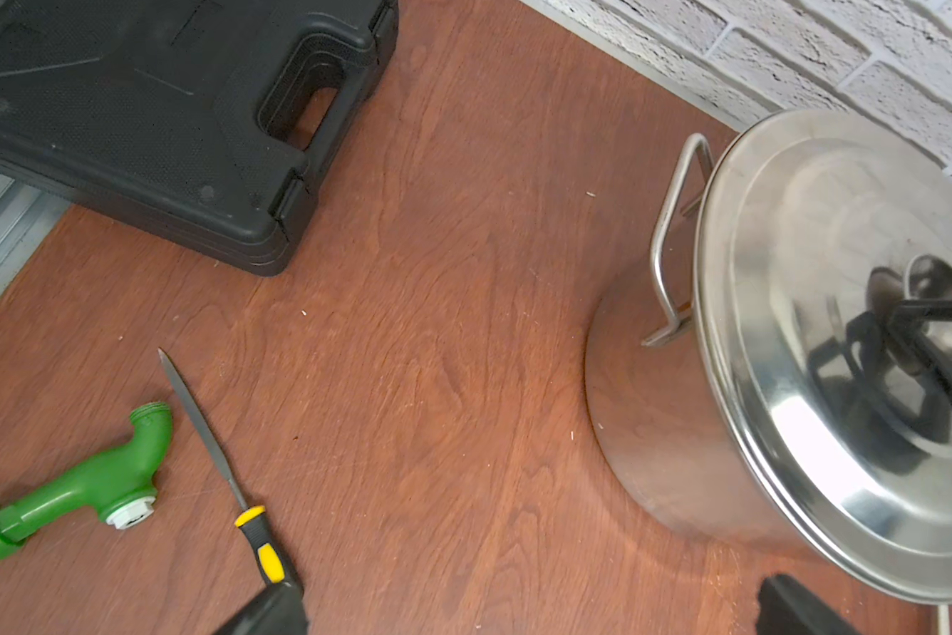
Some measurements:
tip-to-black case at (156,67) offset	Left: 220 millimetres; up: 86 millimetres; forward: 250 millimetres
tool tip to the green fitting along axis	127 millimetres
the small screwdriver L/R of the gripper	Left
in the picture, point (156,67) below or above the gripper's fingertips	Above
